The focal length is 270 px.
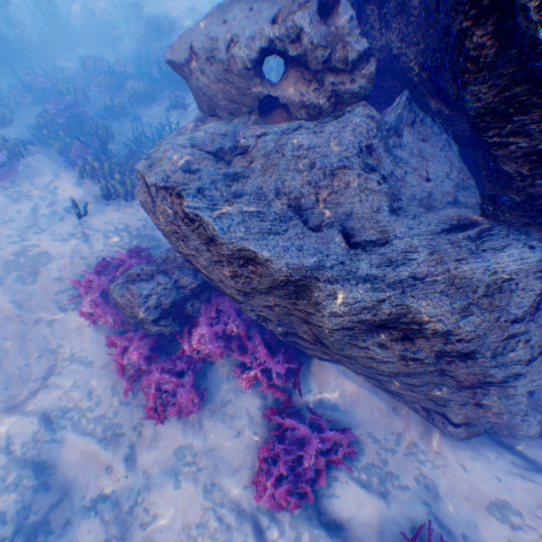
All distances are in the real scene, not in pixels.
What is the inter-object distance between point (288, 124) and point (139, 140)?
25.4ft

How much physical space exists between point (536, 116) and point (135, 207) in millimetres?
9045

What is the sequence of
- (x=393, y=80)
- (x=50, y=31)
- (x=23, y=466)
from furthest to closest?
(x=50, y=31) > (x=23, y=466) > (x=393, y=80)

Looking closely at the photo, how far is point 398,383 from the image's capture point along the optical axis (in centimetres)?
473

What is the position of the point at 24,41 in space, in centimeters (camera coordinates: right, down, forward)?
(-1244, -1158, 1370)

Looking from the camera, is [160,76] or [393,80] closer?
[393,80]

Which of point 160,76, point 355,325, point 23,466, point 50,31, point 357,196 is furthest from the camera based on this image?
point 50,31

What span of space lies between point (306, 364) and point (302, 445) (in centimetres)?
150

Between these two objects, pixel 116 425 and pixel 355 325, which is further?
pixel 116 425

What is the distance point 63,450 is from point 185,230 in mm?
4895

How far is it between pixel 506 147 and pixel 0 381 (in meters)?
9.31

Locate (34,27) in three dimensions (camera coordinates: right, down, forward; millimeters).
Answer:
(-12692, -13055, 14531)

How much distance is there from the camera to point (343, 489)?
4812mm

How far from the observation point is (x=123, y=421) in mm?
5422

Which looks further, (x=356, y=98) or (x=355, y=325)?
(x=356, y=98)

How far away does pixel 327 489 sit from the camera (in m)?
4.83

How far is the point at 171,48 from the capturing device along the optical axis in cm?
541

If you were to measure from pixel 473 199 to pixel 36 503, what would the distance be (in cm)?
912

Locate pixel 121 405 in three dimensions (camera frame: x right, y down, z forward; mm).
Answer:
(-3068, 2755, 5562)

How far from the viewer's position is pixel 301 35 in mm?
3930

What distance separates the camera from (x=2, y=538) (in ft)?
14.6

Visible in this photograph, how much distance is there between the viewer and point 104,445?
5.21 meters

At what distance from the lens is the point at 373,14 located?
4.30m
